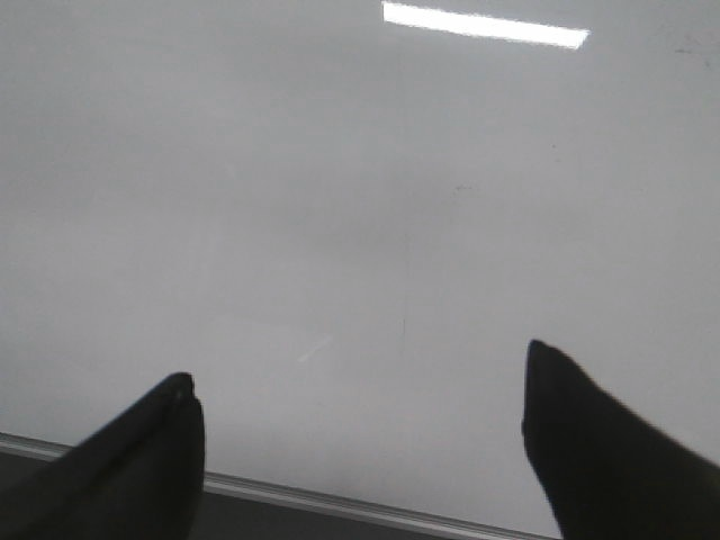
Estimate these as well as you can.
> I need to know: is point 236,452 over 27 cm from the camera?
Yep
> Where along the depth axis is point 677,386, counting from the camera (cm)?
I'd estimate 35.1 cm.
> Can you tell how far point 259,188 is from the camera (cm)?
33.7 cm, roughly.
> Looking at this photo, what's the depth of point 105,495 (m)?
Roughly 0.075 m from the viewpoint.
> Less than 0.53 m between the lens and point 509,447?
Yep
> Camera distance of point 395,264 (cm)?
34.5 cm, roughly.
